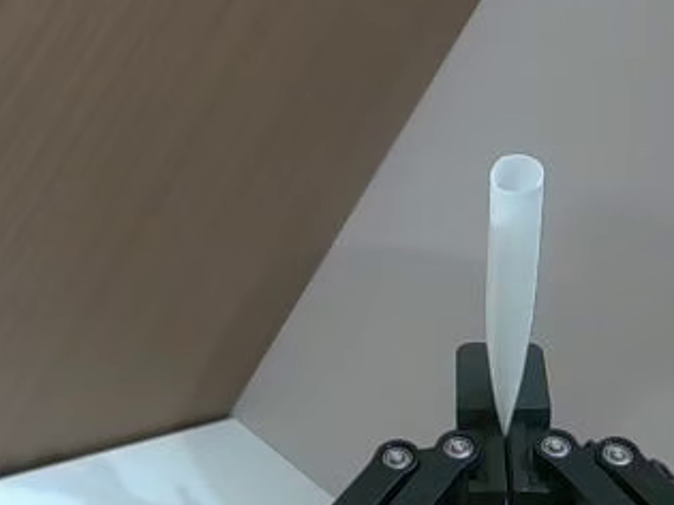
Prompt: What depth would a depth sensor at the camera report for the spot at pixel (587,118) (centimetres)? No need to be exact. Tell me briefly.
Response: Approximately 64 cm.

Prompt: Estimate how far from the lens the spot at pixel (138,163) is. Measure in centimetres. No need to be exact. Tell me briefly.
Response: I'd say 50 cm.

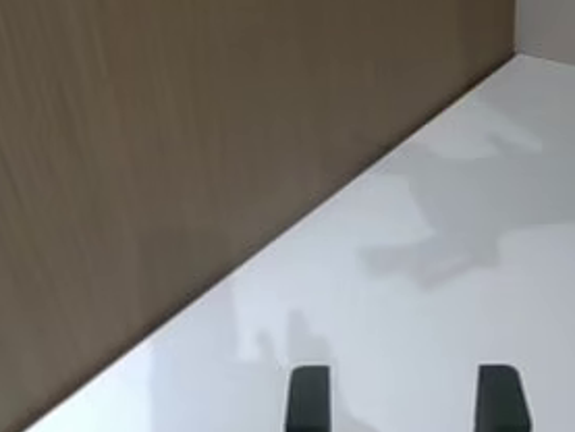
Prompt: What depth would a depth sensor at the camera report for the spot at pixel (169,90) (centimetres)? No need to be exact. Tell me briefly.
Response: Approximately 44 cm.

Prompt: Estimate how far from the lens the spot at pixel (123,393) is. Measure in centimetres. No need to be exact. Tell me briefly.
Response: I'd say 45 cm.

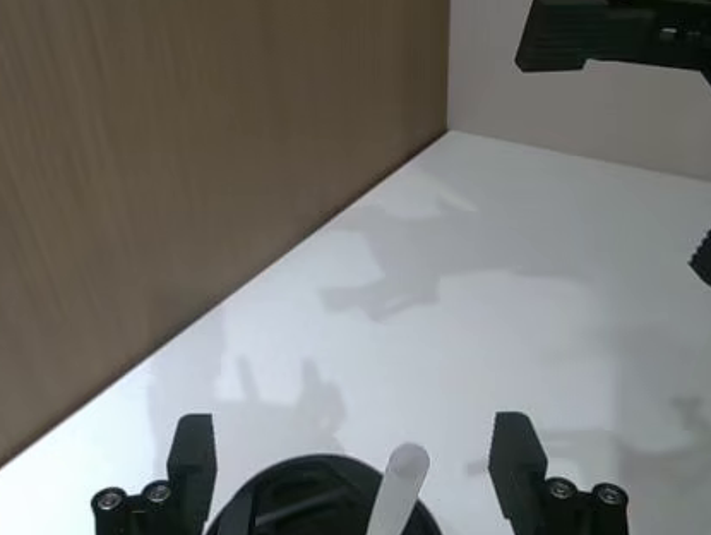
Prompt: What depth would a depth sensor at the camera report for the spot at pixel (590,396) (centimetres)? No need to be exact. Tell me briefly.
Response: Approximately 43 cm.

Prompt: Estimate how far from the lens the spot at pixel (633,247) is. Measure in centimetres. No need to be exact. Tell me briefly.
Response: I'd say 57 cm.

